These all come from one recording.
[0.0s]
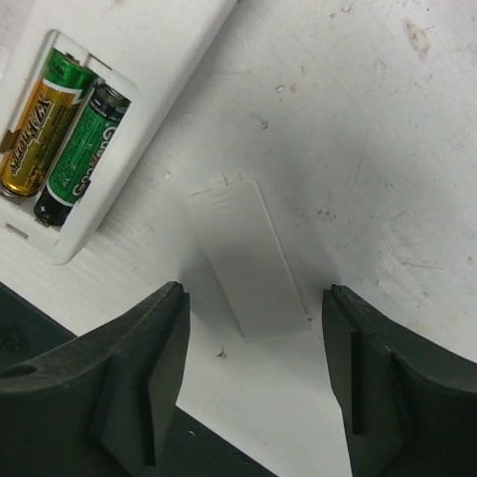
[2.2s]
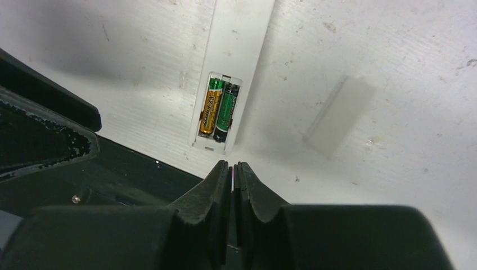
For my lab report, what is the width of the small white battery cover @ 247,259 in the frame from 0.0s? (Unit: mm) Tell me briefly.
Close to 25 mm.
